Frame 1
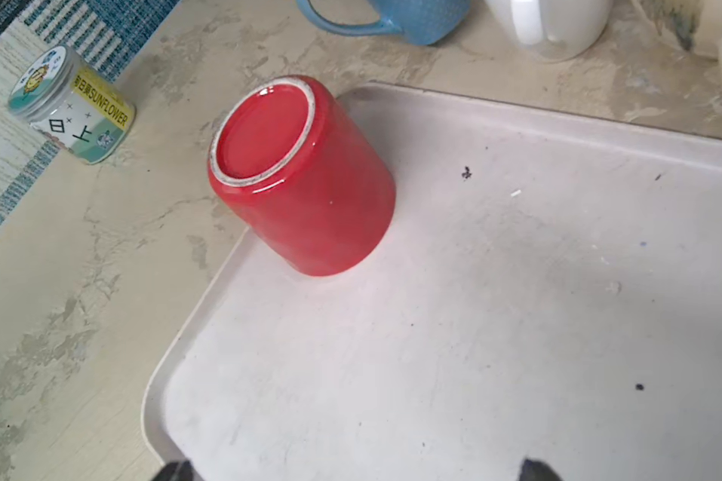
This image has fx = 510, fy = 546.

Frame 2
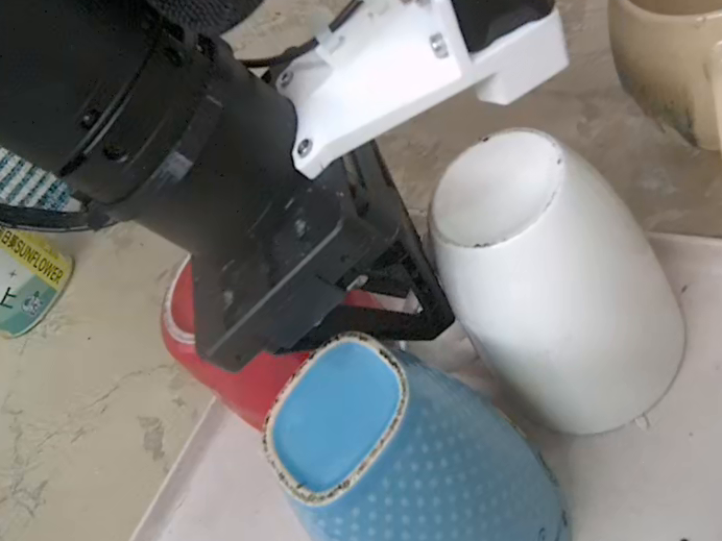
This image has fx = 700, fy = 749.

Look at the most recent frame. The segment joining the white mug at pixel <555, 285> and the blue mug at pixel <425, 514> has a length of 3.3 in.
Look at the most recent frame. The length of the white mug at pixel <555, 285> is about 4.8 in.
